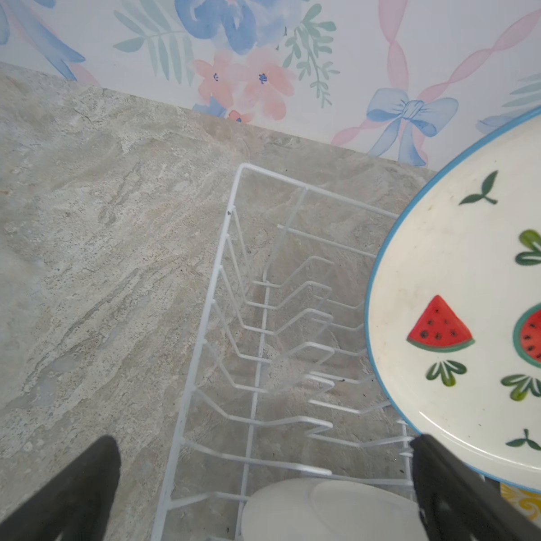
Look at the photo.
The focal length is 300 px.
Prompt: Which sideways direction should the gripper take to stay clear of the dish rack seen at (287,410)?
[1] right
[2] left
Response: 2

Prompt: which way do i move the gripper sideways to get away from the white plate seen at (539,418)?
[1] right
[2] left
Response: 2

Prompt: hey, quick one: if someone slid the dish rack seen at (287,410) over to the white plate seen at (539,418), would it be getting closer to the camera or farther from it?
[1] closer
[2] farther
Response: 1

